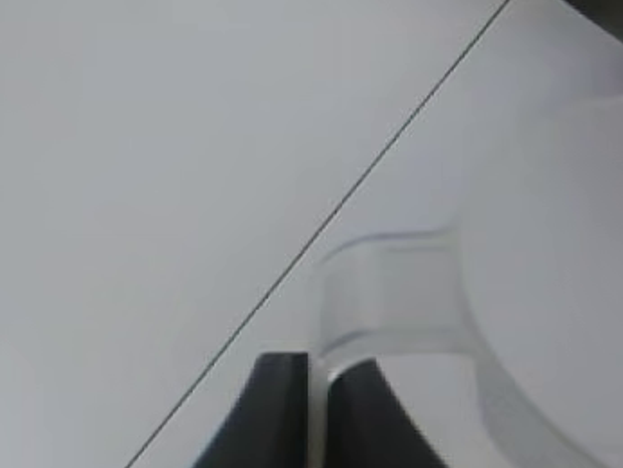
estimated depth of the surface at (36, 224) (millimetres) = 672
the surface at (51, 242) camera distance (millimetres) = 663
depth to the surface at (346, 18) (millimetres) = 647
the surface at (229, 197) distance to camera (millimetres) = 630
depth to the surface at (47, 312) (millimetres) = 644
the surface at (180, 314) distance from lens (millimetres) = 613
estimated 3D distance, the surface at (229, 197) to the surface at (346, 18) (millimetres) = 150
